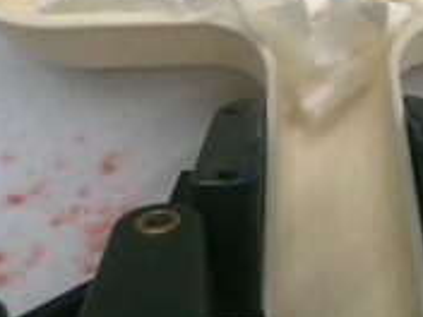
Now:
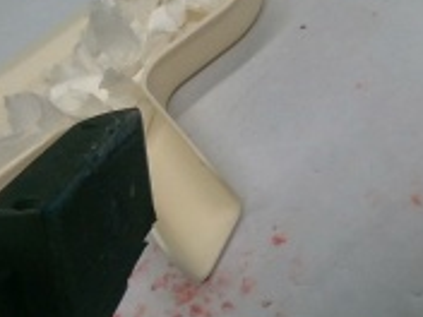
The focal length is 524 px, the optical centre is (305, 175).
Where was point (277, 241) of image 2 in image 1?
hidden
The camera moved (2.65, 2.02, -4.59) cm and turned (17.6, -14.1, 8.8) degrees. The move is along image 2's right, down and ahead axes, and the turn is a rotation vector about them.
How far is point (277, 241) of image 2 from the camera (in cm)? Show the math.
Match in image 1: hidden, so can't triangulate
Estimated depth ~ 17.0 cm
